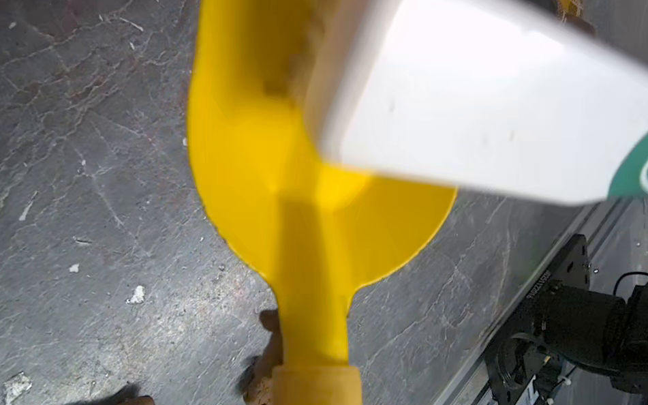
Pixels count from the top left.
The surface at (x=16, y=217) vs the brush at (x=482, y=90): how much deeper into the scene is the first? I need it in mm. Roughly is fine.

82 mm

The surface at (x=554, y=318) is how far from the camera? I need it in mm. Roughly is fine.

409 mm

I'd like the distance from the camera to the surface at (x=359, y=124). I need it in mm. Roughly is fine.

73 mm

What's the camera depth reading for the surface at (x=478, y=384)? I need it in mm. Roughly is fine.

382 mm

